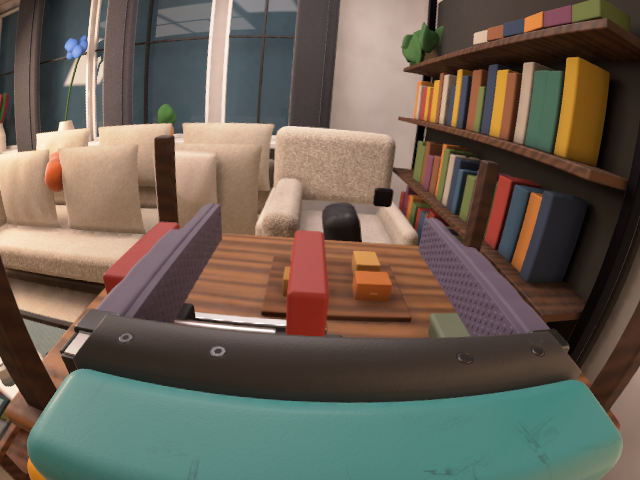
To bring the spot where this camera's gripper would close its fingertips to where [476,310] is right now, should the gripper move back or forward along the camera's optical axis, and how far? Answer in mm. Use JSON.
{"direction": "back", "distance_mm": 78}

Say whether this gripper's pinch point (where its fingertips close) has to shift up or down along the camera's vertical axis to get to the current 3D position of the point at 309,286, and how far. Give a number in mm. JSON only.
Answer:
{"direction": "down", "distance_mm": 58}

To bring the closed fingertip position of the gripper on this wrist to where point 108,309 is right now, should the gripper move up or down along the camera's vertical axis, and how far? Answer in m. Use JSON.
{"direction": "down", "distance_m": 0.030}

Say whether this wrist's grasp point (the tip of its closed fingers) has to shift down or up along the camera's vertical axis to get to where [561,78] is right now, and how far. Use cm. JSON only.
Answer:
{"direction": "up", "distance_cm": 44.7}

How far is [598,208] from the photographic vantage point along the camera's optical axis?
0.756 m

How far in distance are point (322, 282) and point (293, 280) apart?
0.106 ft

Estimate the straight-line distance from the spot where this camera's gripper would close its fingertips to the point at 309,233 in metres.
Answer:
0.286

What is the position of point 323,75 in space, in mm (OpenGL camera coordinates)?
(28, 1296, -2401)

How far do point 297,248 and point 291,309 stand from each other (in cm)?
11.2

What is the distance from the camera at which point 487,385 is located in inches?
2.51

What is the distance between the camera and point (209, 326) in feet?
1.525

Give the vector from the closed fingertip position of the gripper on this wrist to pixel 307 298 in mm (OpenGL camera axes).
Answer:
(-15, -69, -137)

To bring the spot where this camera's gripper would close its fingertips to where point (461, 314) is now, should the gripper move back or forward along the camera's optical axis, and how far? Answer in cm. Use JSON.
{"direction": "back", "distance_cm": 6.3}

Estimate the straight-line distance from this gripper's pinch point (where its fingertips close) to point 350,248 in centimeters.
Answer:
81.1

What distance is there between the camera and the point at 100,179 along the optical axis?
1.738 m

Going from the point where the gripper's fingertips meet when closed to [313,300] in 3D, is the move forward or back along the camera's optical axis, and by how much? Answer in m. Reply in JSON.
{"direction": "forward", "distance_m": 0.138}

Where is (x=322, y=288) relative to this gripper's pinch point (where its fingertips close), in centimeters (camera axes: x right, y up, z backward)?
(0.1, -6.0, -14.7)

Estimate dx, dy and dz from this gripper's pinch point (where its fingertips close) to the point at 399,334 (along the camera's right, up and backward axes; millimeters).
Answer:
(160, -199, -436)

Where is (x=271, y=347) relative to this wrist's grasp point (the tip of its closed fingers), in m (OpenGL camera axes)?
(-0.013, -0.032, 0.135)
